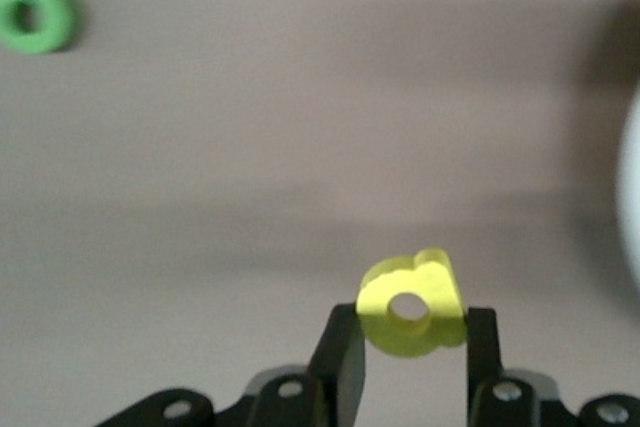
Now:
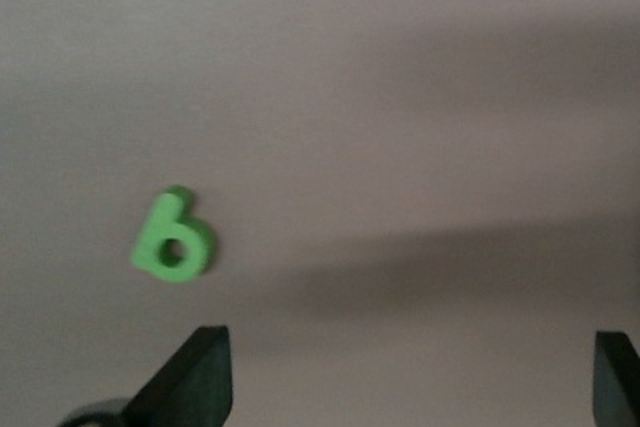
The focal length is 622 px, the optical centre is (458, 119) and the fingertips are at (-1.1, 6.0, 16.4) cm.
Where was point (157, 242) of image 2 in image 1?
[8, 2]
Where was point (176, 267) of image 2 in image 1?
[26, 36]
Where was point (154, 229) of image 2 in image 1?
out of view
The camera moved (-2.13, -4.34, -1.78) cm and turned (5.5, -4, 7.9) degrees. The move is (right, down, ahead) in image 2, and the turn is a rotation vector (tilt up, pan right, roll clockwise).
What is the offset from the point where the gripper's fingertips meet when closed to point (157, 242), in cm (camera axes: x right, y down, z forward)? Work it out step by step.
Same point in image 1: (8, 2)
Lens distortion: small
With the camera's turn undone = (8, 2) rotated by (-5.5, 4, -7.9) degrees = (67, 123)
Disparity in y = 123 - 242 = -119 px
Pixels from centre = 123 - 119 = 4 px
Depth = (focal length · move down - pixels from centre · move ahead) / disparity = (622 · (-4.34) - 4 · (-1.78)) / (-119) = (-2699.48 - (-7.12)) / (-119) = -2692.36 / (-119) = 22.6 cm
Right of the camera = (x - centre x) · depth / focal length = (157 - 458) · 22.6 / 622 = -10.9 cm
Down from the camera = (y - centre y) · depth / focal length = (242 - 119) · 22.6 / 622 = 4.5 cm
Offset = (right, down, depth) - fingertips = (-10.9, 4.5, 22.6) - (-1.1, 6.0, 16.4) = (-9.8, -1.5, 6.2) cm
Between the fingers? no
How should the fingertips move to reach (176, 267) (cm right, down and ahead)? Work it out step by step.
Same point in image 1: (26, 36)
Lens distortion: small
With the camera's turn undone = (26, 36) rotated by (-5.5, 4, -7.9) degrees = (86, 153)
Disparity in y = 153 - 267 = -114 px
Pixels from centre = 153 - 119 = 34 px
Depth = (focal length · move down - pixels from centre · move ahead) / disparity = (622 · (-4.34) - 34 · (-1.78)) / (-114) = (-2699.48 - (-60.52)) / (-114) = -2638.96 / (-114) = 23.1 cm
Right of the camera = (x - centre x) · depth / focal length = (176 - 458) · 23.1 / 622 = -10.5 cm
Down from the camera = (y - centre y) · depth / focal length = (267 - 119) · 23.1 / 622 = 5.5 cm
Offset = (right, down, depth) - fingertips = (-10.5, 5.5, 23.1) - (-1.1, 6.0, 16.4) = (-9.4, -0.5, 6.7) cm
Between the fingers? no
